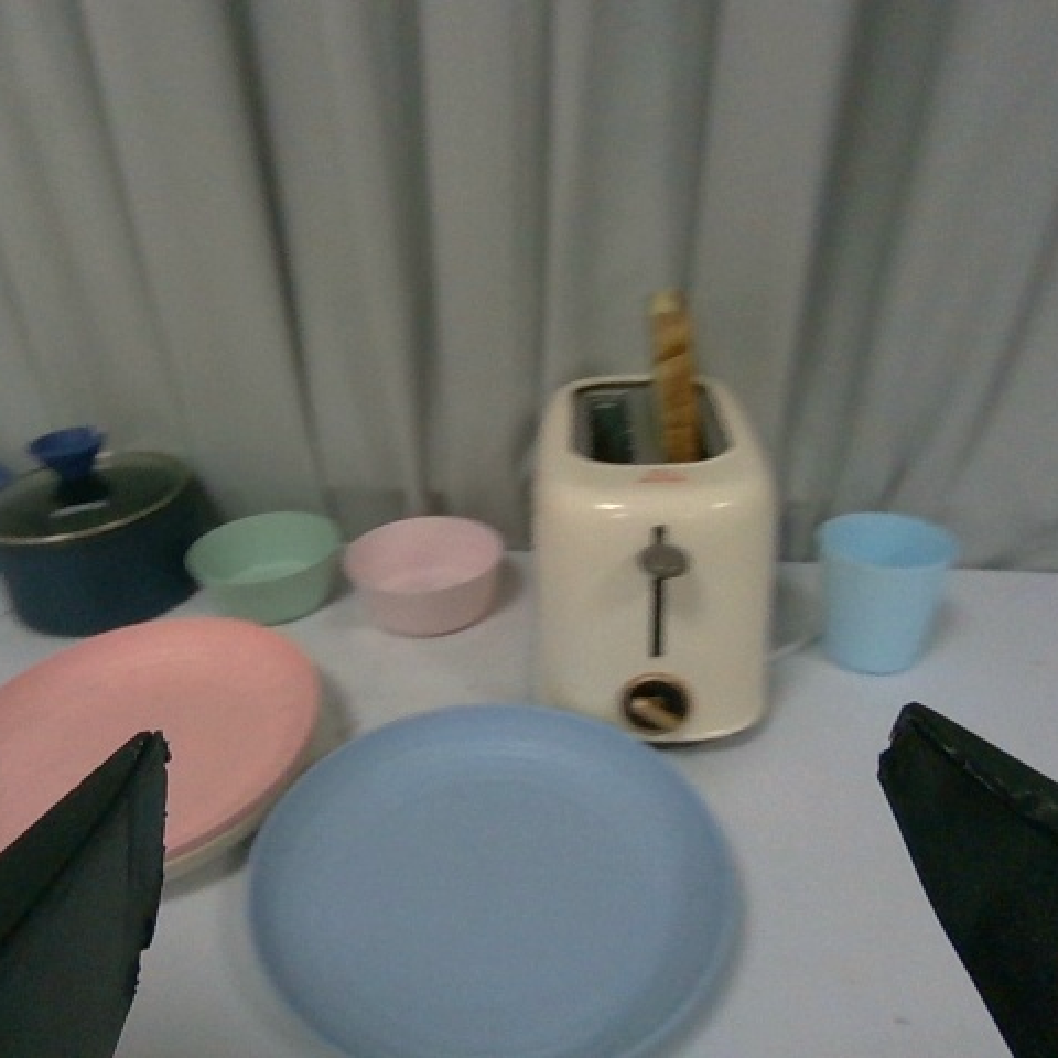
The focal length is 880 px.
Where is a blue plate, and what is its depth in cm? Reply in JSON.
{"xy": [492, 880], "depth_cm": 43.0}
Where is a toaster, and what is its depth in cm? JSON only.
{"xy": [653, 549], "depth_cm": 43.8}
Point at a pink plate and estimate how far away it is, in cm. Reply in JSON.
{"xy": [223, 684], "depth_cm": 59.0}
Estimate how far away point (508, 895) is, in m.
0.42
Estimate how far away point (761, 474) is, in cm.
46.0
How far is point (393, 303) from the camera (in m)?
0.62
